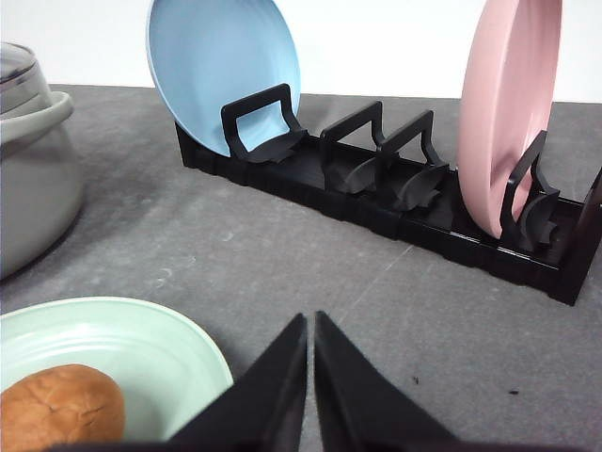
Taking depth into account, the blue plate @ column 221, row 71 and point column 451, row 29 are 36cm apart.
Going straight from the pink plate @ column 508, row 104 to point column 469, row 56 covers 13cm.
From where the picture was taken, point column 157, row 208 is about 41cm away.
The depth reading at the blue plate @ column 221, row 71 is 47cm.
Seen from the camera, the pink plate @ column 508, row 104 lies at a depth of 36cm.
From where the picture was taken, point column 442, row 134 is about 56cm away.
